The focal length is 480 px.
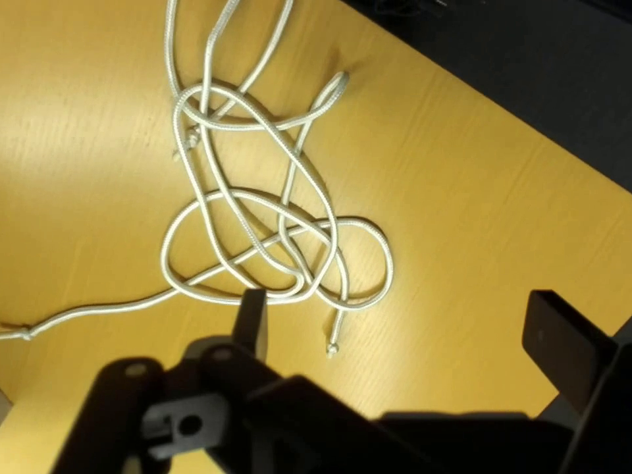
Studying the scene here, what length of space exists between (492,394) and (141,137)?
0.402m

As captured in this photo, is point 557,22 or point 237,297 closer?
point 237,297

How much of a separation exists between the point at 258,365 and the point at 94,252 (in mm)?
342

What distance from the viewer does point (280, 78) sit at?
0.359m

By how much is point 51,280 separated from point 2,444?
8.02 inches

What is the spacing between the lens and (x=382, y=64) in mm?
359

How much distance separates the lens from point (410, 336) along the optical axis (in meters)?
0.451

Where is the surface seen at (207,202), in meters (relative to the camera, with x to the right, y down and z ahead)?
(-0.088, -0.028, 0.393)

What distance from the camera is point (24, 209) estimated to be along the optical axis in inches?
15.25

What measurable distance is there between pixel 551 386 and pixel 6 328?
0.517 meters

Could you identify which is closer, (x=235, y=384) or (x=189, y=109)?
(x=235, y=384)

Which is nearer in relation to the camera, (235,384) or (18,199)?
(235,384)

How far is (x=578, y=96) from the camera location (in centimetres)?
100.5

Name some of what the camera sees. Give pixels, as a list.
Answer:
- upper-centre rope (285,209)

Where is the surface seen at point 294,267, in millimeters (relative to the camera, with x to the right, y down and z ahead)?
(-19, 27, 418)

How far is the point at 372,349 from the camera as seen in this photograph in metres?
0.454

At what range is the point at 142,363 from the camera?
10.7cm

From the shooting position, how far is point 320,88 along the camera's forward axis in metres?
0.364
